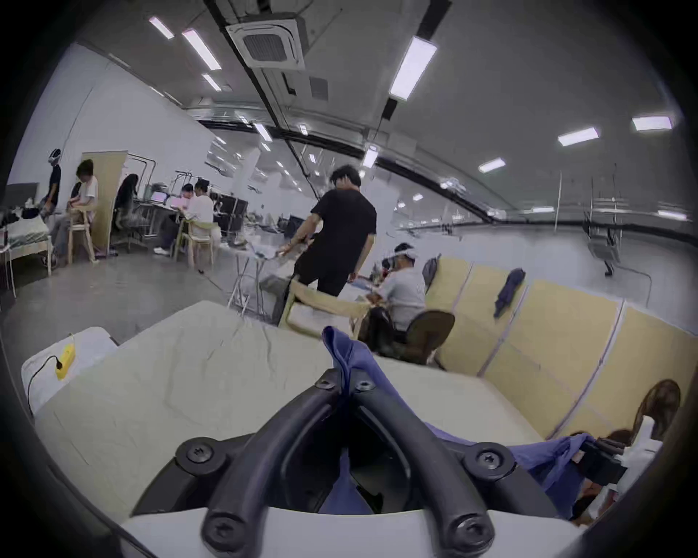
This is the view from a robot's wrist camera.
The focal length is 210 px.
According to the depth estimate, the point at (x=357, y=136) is 5.2 metres from the camera.
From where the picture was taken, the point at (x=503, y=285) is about 1.8 metres away.
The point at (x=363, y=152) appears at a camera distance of 5.4 metres.
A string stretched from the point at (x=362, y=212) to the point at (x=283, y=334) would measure 1.0 metres.
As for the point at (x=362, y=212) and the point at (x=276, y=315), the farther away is the point at (x=276, y=315).
